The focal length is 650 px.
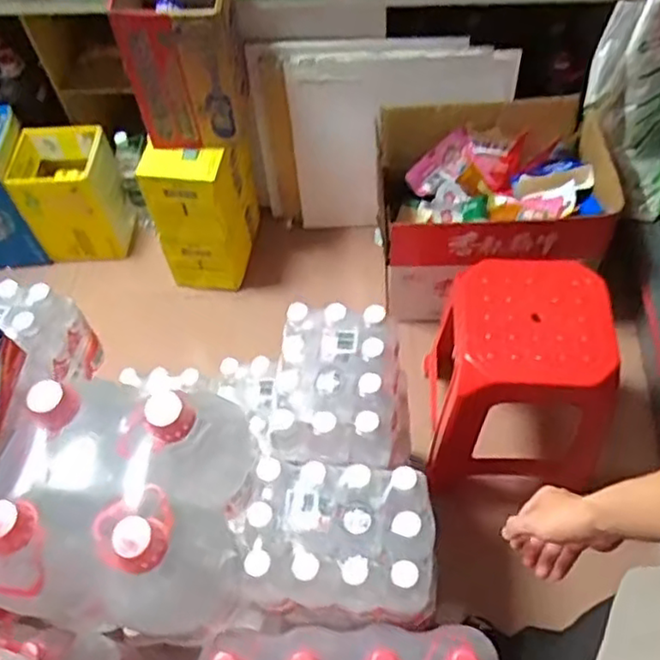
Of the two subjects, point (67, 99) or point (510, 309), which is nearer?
point (510, 309)

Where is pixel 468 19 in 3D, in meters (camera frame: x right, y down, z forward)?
(0.336, -0.754, 1.546)

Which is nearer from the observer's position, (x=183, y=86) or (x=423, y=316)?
(x=183, y=86)

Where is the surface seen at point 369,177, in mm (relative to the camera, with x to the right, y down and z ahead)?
(110, -431, 1822)

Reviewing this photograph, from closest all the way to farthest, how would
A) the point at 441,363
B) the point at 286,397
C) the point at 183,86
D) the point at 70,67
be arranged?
the point at 286,397, the point at 183,86, the point at 441,363, the point at 70,67

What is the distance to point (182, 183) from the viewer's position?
5.054 ft

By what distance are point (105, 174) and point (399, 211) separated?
0.820m

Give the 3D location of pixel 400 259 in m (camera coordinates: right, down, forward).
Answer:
(0.170, -0.170, 1.551)

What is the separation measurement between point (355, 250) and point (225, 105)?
0.665m

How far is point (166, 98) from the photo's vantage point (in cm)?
145.2

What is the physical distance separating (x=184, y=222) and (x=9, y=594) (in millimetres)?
1044

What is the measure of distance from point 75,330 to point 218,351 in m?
0.766

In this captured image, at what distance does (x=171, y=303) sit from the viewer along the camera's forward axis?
6.161 feet

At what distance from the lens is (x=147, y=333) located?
186.4 cm

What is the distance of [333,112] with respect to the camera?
5.474ft

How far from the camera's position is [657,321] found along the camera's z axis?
5.296 ft

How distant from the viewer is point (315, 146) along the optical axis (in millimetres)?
1760

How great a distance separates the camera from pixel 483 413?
4.184ft

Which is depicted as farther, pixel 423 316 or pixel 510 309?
pixel 423 316

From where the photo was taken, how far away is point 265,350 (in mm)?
1896

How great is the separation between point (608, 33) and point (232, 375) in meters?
1.169

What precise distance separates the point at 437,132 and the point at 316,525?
1.185 meters

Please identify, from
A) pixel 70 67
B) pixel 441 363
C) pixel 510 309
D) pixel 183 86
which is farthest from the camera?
pixel 70 67
